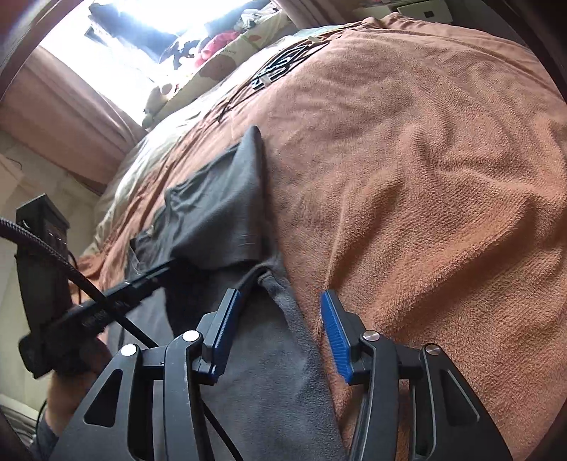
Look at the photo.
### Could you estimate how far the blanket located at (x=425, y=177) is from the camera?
119 mm.

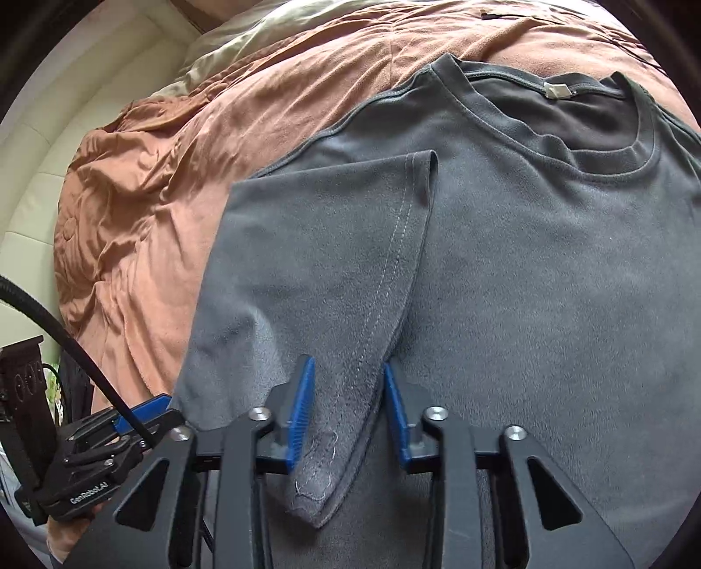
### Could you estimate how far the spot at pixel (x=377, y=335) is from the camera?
122 mm.

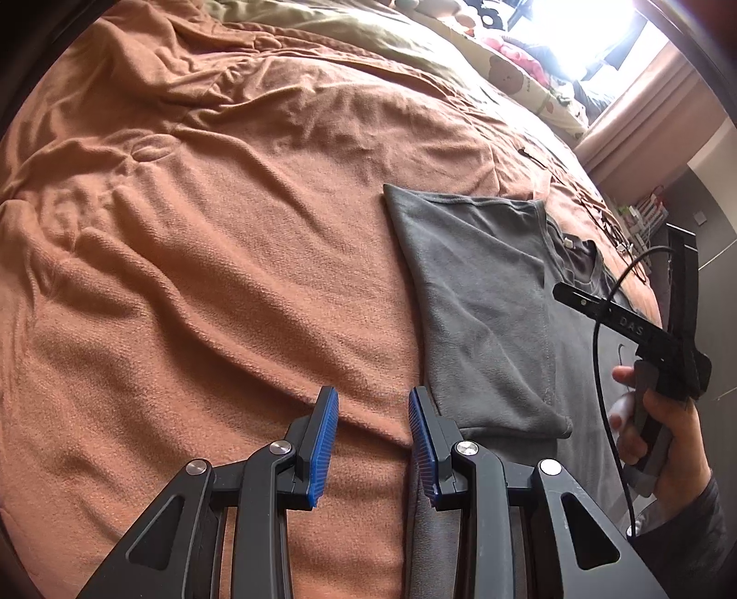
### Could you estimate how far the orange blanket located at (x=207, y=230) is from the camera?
157 mm.

